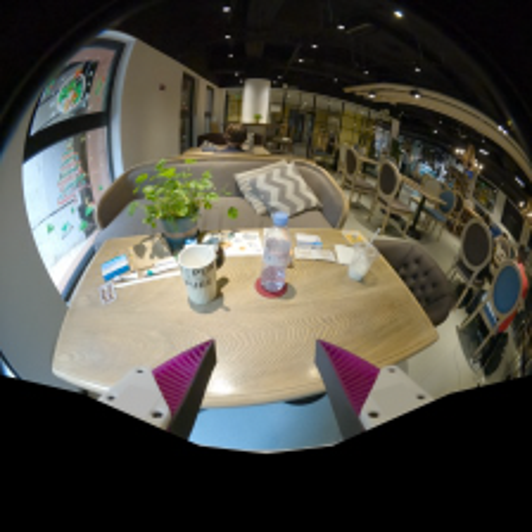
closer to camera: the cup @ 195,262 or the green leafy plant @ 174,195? the cup
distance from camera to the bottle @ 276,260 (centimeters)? roughly 49.7cm
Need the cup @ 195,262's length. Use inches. roughly 5.6in
